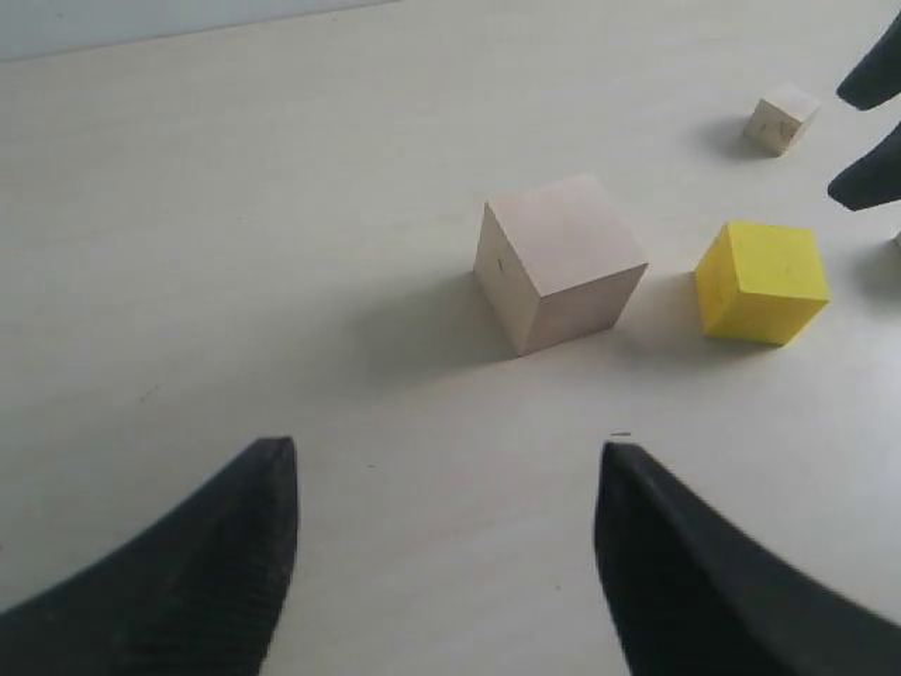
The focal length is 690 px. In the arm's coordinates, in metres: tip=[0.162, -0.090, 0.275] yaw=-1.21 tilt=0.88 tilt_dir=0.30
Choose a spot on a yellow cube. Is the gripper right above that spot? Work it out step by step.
Yellow cube: pixel (758, 275)
Spot straight below the gripper: (408, 636)
Offset right in the image ≈ 0.220 m
Offset up in the image ≈ 0.214 m
Image right, in the arm's axes = (cos(yaw), sin(yaw)) = (cos(-1.21), sin(-1.21)) = (0.353, -0.936)
Image up, in the arm's axes = (-sin(yaw), cos(yaw)) = (0.936, 0.353)
Move = offset right · image right + offset up · image up = 0.220 · (0.353, -0.936) + 0.214 · (0.936, 0.353) = (0.278, -0.130) m
Goal = tip + move = (0.162, -0.090) + (0.278, -0.130) = (0.440, -0.220) m
Length of the move = √(0.278² + (-0.130)²) = 0.307 m
Lined up (within 0.02 m)? 0.307 ≥ 0.02, so no
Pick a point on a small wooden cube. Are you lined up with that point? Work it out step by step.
Small wooden cube: pixel (561, 266)
Spot straight below the gripper: (408, 636)
Offset right in the image ≈ 0.084 m
Offset up in the image ≈ 0.201 m
Image right, in the arm's axes = (cos(yaw), sin(yaw)) = (cos(-1.21), sin(-1.21)) = (0.353, -0.936)
Image up, in the arm's axes = (-sin(yaw), cos(yaw)) = (0.936, 0.353)
Move = offset right · image right + offset up · image up = 0.084 · (0.353, -0.936) + 0.201 · (0.936, 0.353) = (0.218, -0.008) m
Goal = tip + move = (0.162, -0.090) + (0.218, -0.008) = (0.380, -0.098) m
Length of the move = √(0.218² + (-0.008)²) = 0.218 m
Lined up (within 0.02 m)? 0.218 ≥ 0.02, so no
